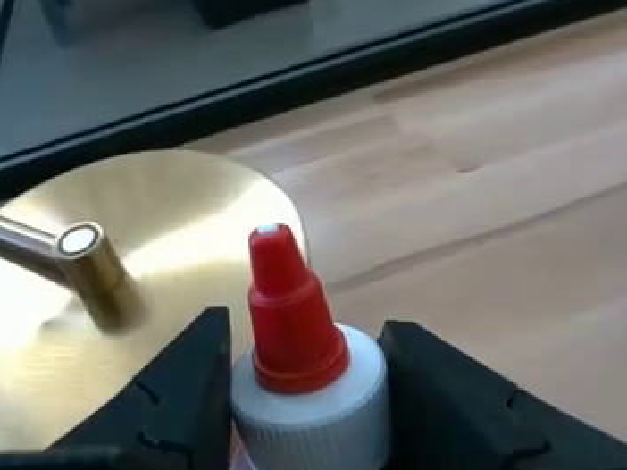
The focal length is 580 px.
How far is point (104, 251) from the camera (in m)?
0.203
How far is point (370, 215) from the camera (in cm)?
25.9
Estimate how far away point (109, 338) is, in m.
0.198
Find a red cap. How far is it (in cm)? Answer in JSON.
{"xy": [300, 360], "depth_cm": 8.8}
